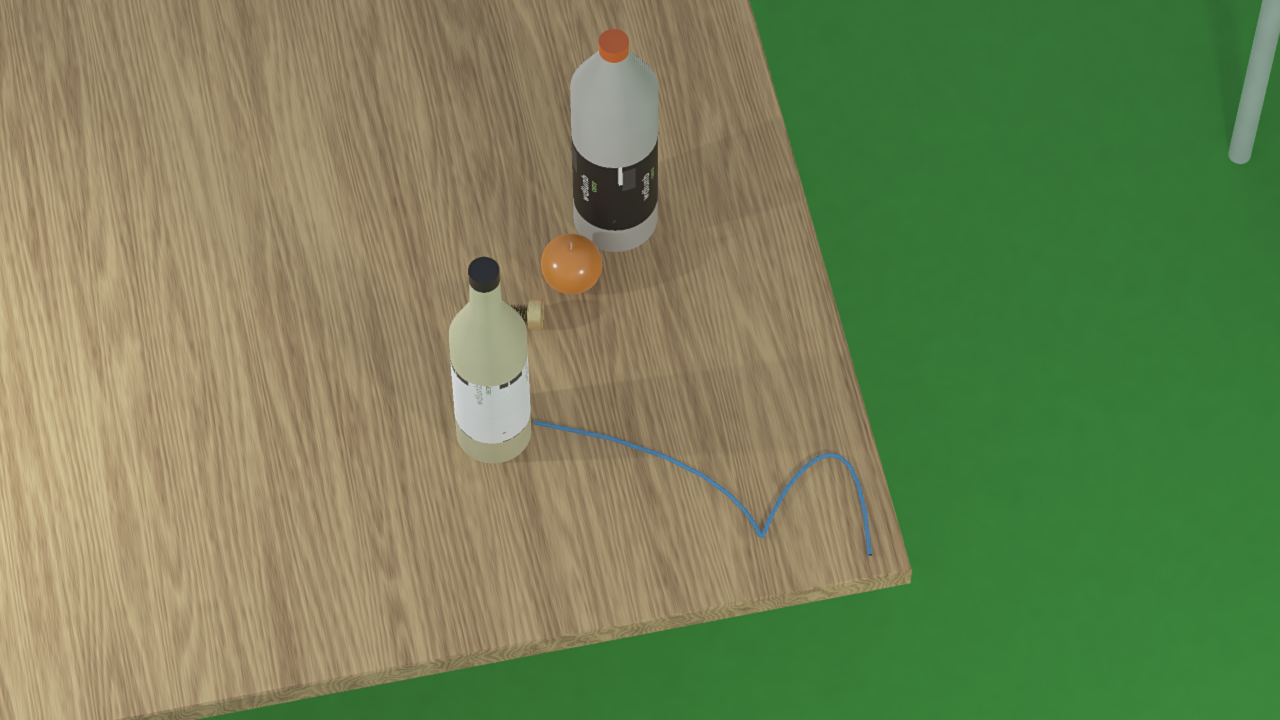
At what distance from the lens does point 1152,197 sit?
491.2 centimetres

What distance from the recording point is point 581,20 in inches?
167.92

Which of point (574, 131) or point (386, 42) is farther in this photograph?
point (386, 42)

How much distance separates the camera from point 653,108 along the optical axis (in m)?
3.930

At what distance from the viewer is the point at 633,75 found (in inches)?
153.31

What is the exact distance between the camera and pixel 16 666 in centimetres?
385.7

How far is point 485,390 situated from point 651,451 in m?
0.213

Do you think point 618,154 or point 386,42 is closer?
point 618,154

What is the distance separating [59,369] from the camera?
403.5 cm

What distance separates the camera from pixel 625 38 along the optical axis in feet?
12.693

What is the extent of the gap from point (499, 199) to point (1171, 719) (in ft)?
3.389

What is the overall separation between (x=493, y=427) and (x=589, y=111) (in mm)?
328

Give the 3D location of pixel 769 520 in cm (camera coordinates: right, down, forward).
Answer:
(12.9, 16.0, 393.7)

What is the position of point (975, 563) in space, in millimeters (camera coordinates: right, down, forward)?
(395, 239, 4642)

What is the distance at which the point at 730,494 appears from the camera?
3.952m

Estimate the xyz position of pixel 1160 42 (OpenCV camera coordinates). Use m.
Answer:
(0.664, -0.405, 5.037)

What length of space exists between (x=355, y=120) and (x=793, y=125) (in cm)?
91.9

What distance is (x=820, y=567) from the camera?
3914 mm

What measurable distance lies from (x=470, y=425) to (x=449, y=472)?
71mm

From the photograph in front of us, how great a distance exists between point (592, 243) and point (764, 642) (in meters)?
0.720

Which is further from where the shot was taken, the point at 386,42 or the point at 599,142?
the point at 386,42
